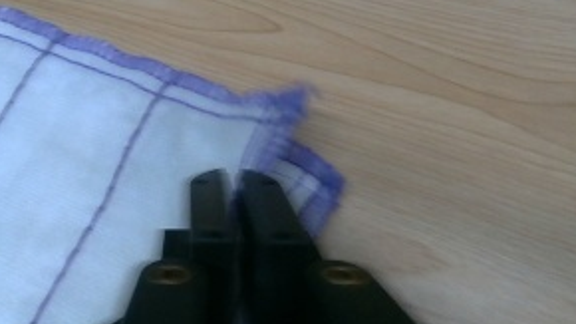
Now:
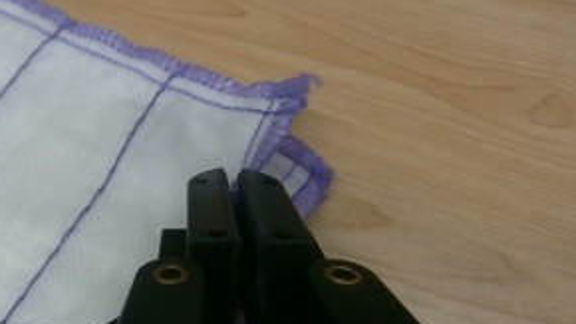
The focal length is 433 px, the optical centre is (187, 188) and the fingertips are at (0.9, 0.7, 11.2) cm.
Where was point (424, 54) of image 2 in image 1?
[482, 67]
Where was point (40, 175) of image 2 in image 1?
[44, 200]
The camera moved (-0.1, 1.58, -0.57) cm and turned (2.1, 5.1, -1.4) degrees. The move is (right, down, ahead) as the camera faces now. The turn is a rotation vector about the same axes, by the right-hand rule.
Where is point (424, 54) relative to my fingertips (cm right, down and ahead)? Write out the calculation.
Same point in image 1: (482, 67)
Lens distortion: small
Corrected for the turn = (482, 67) rotated by (-2.1, -5.1, 1.4) degrees = (429, 96)
Shift in y = 96 - 54 = 42 px
Pixels from centre = 96 - 188 = -92 px
Depth = (focal length * move down - pixels from centre * move ahead) / shift = (433 * 1.58 - (-92) * (-0.57)) / 42 = (684.14 - 52.44) / 42 = 631.7 / 42 = 15.0 cm
Right of the camera = (x - centre x) * depth / focal length = (424 - 187) * 15.0 / 433 = 8.2 cm
Down from the camera = (y - centre y) * depth / focal length = (54 - 188) * 15.0 / 433 = -4.6 cm
From the fingertips = (right, down, depth) - fingertips = (8.2, -4.6, 15.0) - (0.9, 0.7, 11.2) = (7.3, -5.3, 3.8) cm
Is that point where the fingertips would close? no
